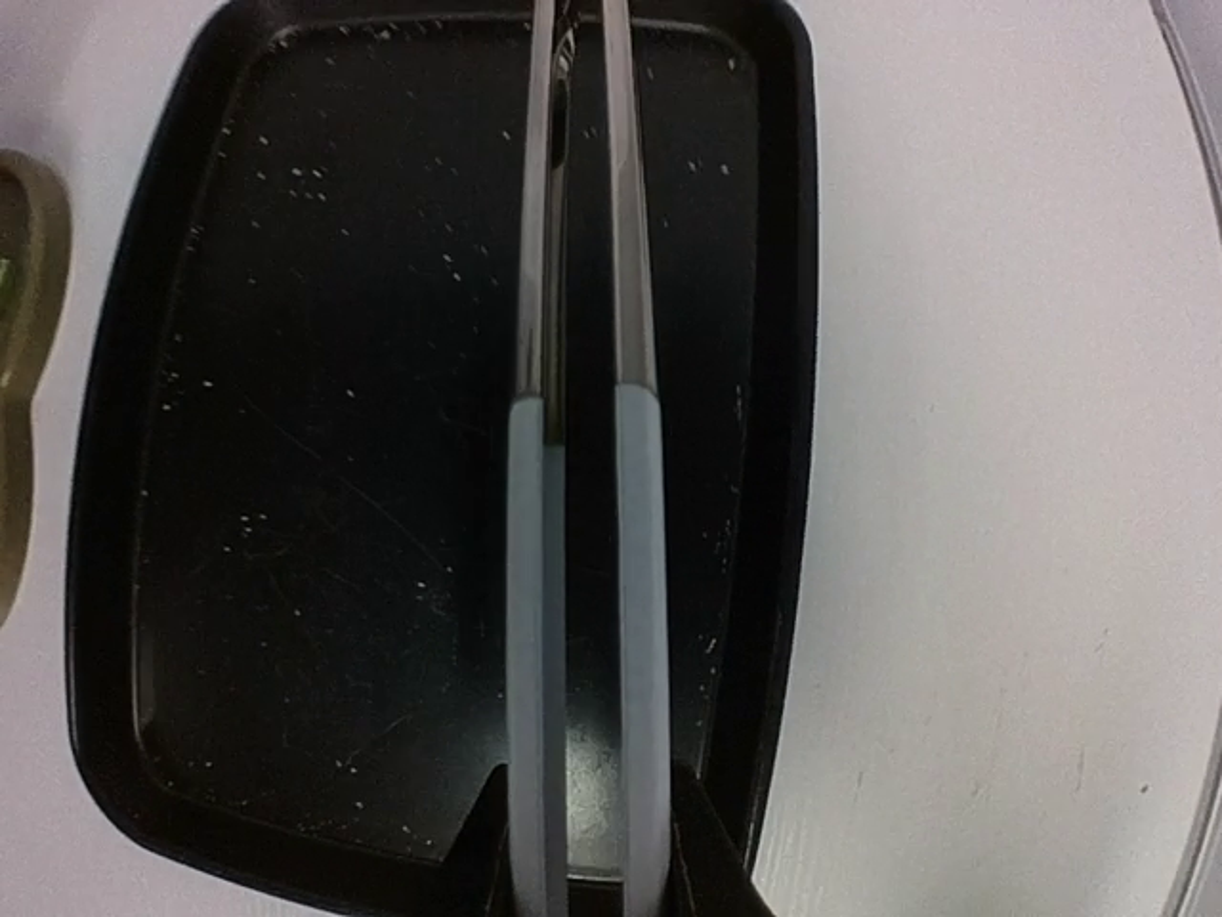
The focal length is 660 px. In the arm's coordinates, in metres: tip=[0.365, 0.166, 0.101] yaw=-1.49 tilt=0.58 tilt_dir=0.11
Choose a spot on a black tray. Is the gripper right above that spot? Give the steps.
Black tray: pixel (287, 478)
Spot straight below the gripper: (601, 669)
Offset right in the image ≈ -0.102 m
Offset up in the image ≈ 0.060 m
Image right, in the arm's axes = (cos(yaw), sin(yaw)) = (cos(-1.49), sin(-1.49)) = (0.081, -0.997)
Image up, in the arm's axes = (-sin(yaw), cos(yaw)) = (0.997, 0.081)
Move = offset right × image right + offset up × image up = -0.102 × (0.081, -0.997) + 0.060 × (0.997, 0.081) = (0.052, 0.107) m
New position = tip + move = (0.365, 0.166) + (0.052, 0.107) = (0.417, 0.273) m
Length of the move = √(0.052² + 0.107²) = 0.119 m
Lined up (within 0.02 m)? 0.119 ≥ 0.02, so no
